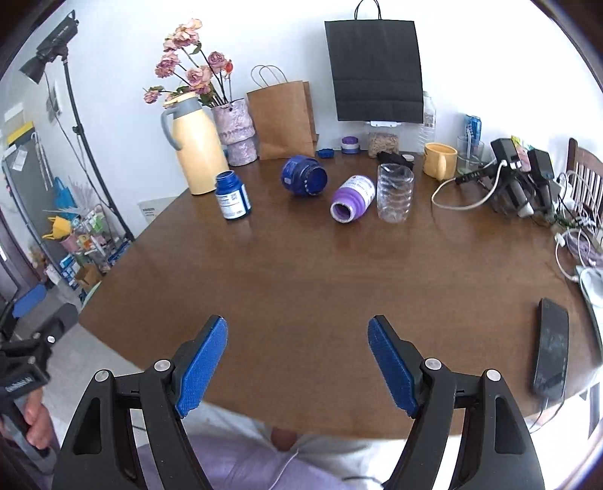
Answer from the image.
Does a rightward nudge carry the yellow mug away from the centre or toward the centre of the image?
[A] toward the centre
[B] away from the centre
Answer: B
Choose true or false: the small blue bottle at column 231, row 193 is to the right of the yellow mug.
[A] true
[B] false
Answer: B
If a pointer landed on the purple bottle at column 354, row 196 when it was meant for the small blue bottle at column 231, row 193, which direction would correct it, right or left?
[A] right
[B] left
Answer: B
